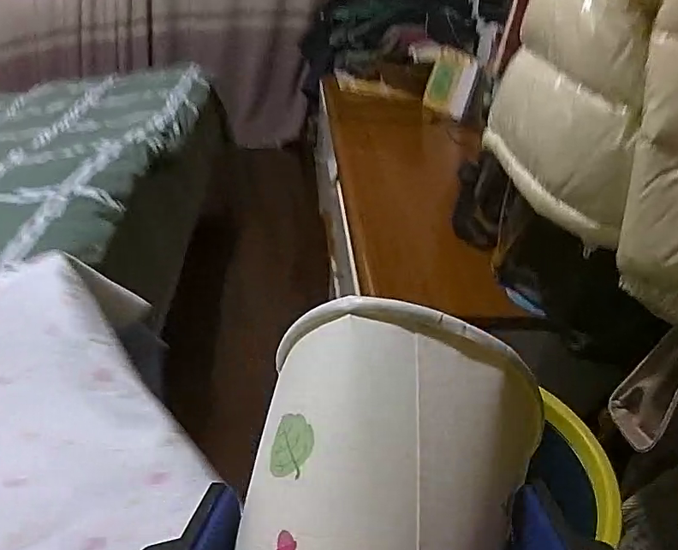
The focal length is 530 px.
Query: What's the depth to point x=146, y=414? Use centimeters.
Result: 29.5 centimetres
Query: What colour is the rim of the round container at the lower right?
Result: The rim is yellow.
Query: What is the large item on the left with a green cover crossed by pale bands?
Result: It looks like a bed.
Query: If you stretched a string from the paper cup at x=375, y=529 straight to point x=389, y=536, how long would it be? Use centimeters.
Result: 0.3 centimetres
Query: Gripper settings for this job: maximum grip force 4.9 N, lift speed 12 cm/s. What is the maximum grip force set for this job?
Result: The maximum grip force is set to 4.9 N.
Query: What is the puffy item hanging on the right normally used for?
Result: Keeping warm when worn
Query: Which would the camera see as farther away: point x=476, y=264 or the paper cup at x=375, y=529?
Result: Point x=476, y=264
